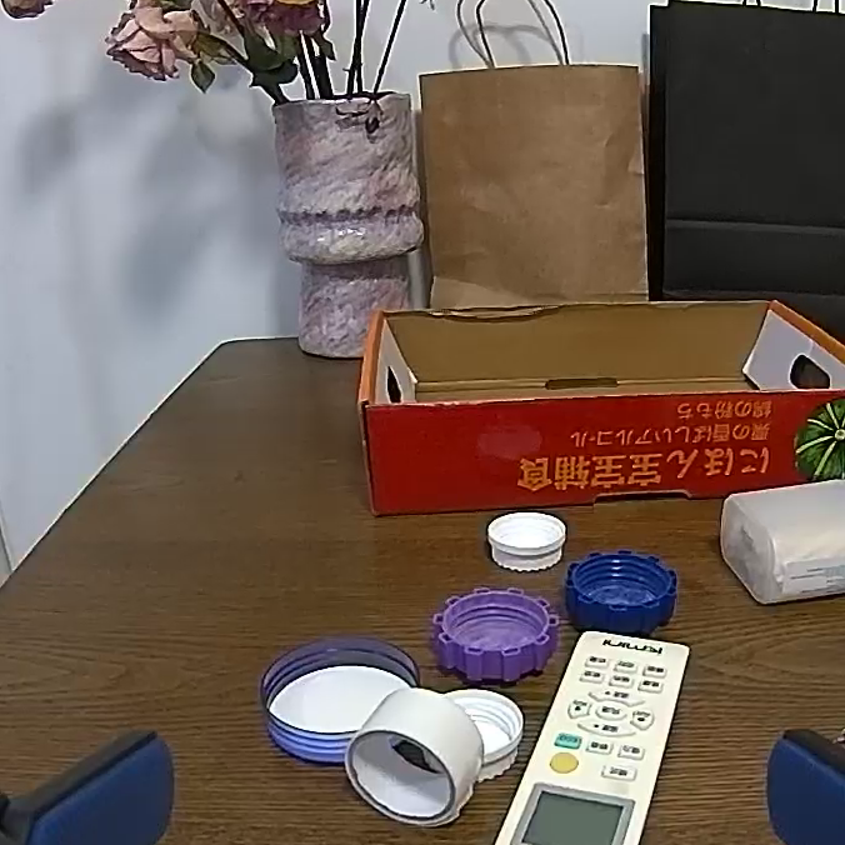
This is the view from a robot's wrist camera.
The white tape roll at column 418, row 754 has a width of 0.043 meters.
